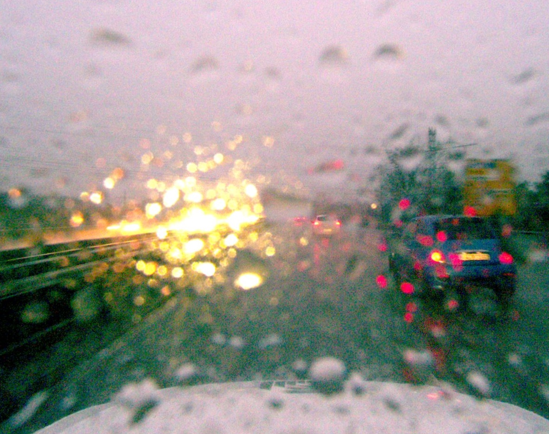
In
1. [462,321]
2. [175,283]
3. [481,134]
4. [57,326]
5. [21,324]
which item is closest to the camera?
[21,324]

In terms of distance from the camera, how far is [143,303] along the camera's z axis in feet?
26.1

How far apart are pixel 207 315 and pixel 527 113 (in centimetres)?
2428

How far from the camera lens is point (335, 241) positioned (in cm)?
2718

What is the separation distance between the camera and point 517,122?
24796mm

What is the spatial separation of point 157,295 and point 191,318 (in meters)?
2.12

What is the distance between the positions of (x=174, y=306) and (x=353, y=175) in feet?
158

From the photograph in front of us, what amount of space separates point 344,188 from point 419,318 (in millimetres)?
48055

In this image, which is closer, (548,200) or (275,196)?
(548,200)

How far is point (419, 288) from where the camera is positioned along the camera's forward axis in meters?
6.71

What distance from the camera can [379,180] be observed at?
175 feet

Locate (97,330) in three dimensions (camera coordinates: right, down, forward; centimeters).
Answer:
(-241, 153, 628)

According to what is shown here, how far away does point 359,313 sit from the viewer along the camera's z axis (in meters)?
7.02

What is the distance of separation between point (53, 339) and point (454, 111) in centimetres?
2485

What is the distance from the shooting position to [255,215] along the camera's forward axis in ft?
176

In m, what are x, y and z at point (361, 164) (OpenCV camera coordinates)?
(10.57, -6.24, 53.57)

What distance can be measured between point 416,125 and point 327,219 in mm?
7659

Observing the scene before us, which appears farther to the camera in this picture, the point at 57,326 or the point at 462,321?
the point at 462,321

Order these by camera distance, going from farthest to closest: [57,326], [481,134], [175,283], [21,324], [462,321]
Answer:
[481,134]
[175,283]
[462,321]
[57,326]
[21,324]

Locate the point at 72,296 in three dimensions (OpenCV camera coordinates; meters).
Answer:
(-2.73, 1.06, 6.23)

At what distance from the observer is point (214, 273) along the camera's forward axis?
11892 mm

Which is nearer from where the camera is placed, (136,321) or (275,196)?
(136,321)

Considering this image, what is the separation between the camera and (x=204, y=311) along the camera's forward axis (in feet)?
23.6
